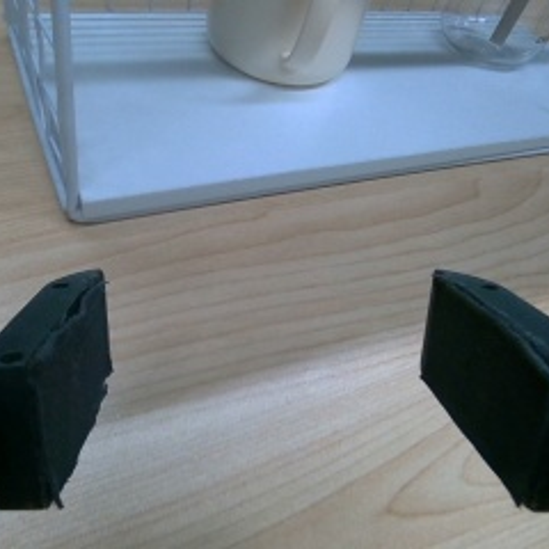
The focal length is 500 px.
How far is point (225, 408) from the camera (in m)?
0.166
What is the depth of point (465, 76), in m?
0.318
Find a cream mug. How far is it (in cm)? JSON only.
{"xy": [282, 40], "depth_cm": 24.3}
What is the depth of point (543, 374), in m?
0.068
